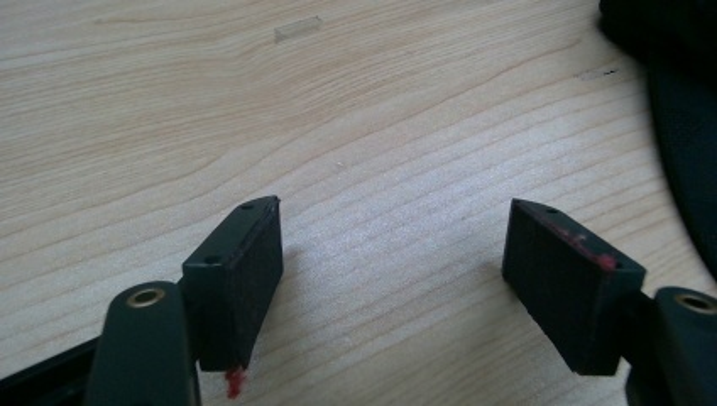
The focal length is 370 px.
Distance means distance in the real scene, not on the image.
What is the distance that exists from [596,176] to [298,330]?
11.0 centimetres

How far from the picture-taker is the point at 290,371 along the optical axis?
0.10m

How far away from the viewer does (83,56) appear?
15.2 centimetres

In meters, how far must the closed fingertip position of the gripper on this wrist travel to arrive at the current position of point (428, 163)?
0.03

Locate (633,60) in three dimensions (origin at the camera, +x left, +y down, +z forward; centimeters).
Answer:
(-11.6, -6.0, 15.3)

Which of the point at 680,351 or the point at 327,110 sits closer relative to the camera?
the point at 680,351

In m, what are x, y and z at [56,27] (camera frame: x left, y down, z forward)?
(0.133, -0.077, 0.161)

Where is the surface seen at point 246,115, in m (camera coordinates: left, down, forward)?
(0.042, -0.033, 0.137)

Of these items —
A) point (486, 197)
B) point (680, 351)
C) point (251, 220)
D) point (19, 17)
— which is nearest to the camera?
point (680, 351)

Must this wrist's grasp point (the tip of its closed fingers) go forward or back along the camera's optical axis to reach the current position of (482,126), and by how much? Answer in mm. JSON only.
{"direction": "forward", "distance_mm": 22}

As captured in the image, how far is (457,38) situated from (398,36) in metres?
0.03

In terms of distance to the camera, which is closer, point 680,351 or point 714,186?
point 680,351

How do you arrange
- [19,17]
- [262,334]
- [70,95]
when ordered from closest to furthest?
[262,334] < [70,95] < [19,17]

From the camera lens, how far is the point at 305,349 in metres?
0.10

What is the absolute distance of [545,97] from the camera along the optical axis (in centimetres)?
14.2

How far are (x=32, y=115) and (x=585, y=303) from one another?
18.5 centimetres

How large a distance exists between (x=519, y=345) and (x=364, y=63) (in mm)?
117

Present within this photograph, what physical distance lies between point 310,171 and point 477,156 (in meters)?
0.06

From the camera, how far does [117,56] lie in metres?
0.15

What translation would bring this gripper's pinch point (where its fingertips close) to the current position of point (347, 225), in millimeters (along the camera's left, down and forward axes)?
(13, 0, 2)

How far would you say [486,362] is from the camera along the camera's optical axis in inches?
3.80

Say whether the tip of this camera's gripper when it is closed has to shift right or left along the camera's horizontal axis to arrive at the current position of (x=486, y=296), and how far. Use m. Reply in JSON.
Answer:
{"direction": "right", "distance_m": 0.027}

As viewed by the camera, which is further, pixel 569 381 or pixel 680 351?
pixel 569 381

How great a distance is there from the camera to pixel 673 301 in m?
0.06

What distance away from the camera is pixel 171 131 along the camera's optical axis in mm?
133

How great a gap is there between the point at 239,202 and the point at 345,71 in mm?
69

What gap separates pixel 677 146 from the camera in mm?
127
